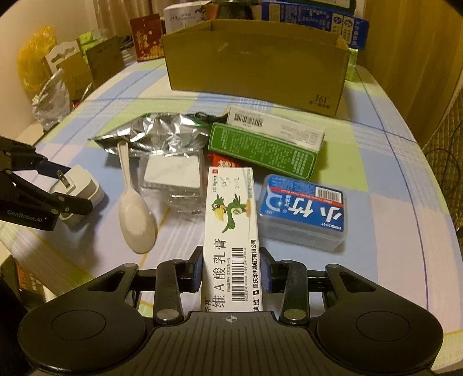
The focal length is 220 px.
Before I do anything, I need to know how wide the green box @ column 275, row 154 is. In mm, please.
Around 30mm, I'd say.
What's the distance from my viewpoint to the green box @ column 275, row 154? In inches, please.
About 8.1in from the camera.
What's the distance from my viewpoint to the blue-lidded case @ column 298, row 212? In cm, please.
Roughly 17.7cm.
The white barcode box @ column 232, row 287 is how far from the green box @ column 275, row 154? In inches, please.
approx 5.3in
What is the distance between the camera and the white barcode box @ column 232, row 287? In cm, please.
About 12.7cm.
